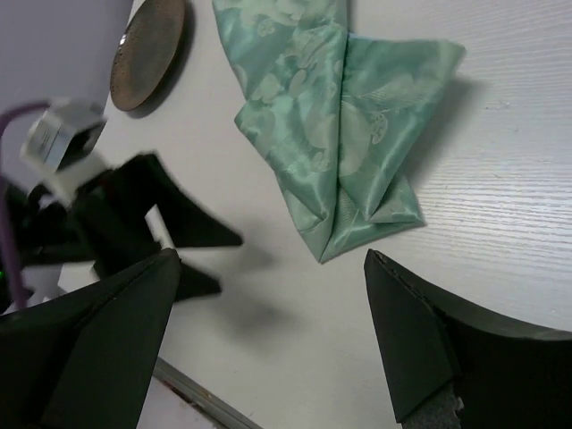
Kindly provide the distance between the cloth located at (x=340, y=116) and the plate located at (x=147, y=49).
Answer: About 512 mm
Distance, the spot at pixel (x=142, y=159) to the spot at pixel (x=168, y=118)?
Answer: About 305 mm
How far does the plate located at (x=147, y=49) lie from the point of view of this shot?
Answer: About 676 mm
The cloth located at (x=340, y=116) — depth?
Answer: About 352 mm
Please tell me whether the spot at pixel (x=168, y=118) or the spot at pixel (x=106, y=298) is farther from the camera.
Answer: The spot at pixel (x=168, y=118)
